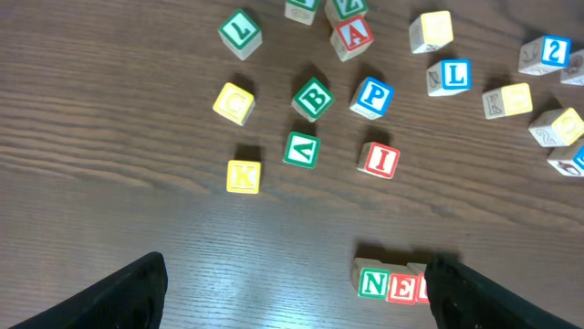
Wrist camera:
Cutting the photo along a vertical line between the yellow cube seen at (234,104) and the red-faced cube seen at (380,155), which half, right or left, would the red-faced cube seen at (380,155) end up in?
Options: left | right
right
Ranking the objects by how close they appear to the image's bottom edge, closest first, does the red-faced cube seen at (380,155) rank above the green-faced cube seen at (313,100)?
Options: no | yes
yes
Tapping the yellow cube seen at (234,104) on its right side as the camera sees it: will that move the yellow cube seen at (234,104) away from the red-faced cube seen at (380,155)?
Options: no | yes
yes
